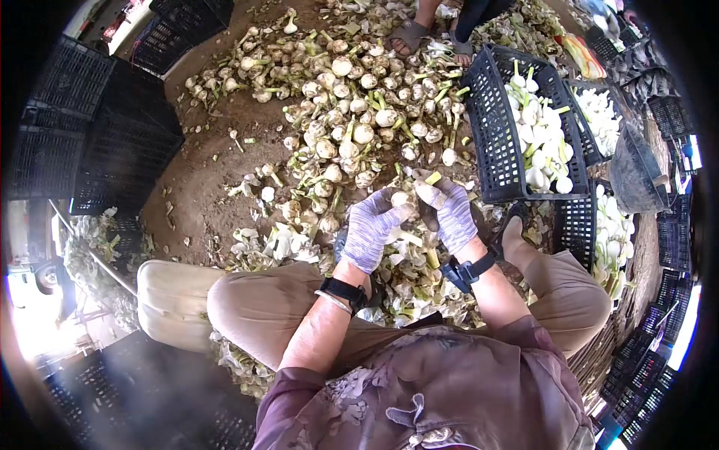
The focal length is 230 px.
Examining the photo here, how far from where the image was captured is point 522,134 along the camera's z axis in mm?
479

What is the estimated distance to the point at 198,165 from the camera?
2.321 feet

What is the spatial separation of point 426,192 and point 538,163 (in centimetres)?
45.8

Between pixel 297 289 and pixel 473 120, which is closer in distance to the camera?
pixel 297 289

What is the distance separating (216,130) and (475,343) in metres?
0.968

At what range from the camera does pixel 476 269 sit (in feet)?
1.007

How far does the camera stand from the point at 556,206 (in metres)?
0.607

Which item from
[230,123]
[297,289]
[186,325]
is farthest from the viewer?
[230,123]

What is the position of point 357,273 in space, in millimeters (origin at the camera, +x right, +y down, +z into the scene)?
(1, 68, 324)

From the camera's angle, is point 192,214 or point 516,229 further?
point 192,214

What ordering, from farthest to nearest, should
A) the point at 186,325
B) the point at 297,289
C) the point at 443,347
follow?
the point at 186,325 > the point at 297,289 > the point at 443,347

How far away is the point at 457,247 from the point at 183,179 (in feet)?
3.153

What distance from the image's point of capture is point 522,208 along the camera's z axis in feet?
1.937

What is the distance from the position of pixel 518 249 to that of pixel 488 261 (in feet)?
1.049

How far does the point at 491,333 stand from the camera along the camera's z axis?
0.290 meters

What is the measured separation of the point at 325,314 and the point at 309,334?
0.128 ft

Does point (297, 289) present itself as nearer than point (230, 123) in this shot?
Yes

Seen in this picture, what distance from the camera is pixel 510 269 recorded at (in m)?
0.629

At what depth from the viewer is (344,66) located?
0.533m

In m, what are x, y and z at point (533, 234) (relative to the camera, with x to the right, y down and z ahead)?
(0.602, 0.029, 0.615)

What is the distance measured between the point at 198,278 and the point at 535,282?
955 millimetres

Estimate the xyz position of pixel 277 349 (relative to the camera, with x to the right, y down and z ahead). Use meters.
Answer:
(-0.125, 0.194, 0.310)

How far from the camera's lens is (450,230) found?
1.032 feet
